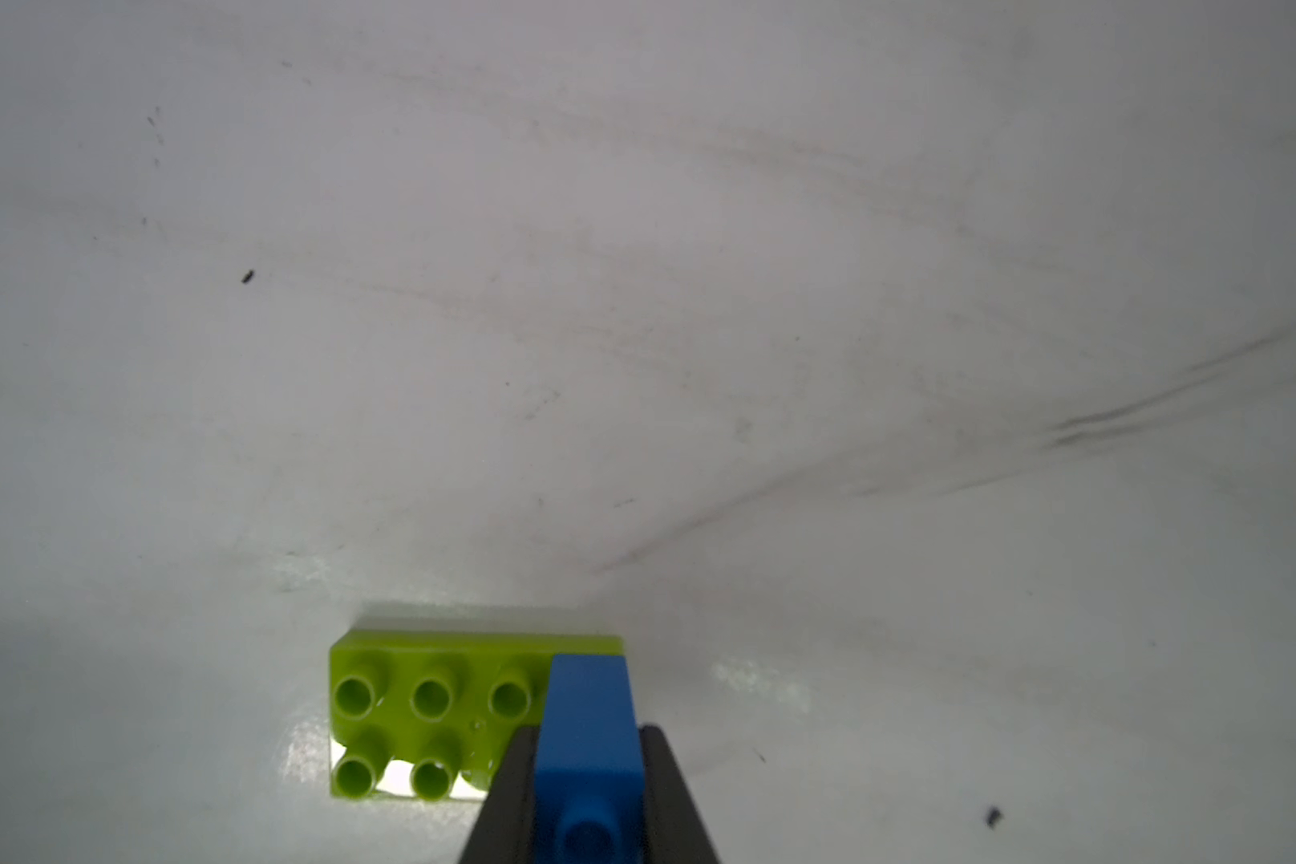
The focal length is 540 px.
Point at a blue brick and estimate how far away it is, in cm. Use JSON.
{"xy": [589, 770], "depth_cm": 7.3}
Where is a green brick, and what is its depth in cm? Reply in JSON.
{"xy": [435, 696], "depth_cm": 11.4}
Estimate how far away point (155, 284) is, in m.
0.118
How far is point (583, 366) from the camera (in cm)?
11.9
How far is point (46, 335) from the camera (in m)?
0.119
